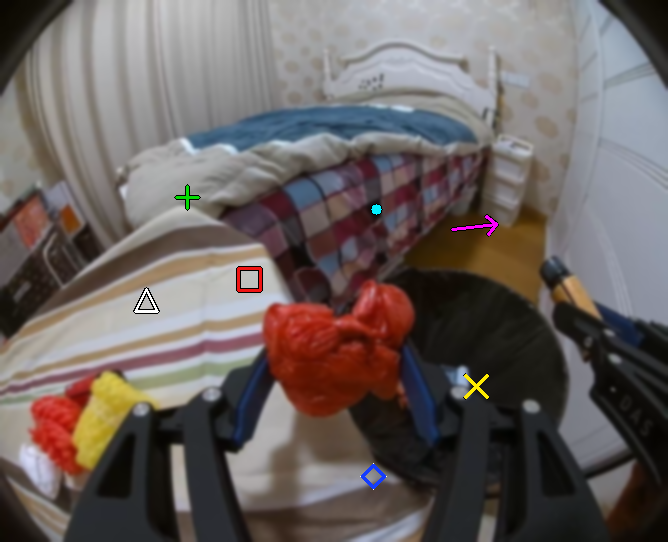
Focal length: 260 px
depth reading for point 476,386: 0.29 meters
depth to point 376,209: 0.63 meters
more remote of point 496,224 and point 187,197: point 496,224
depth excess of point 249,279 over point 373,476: 0.12 meters
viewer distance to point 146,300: 0.21 meters
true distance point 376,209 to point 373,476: 0.61 meters
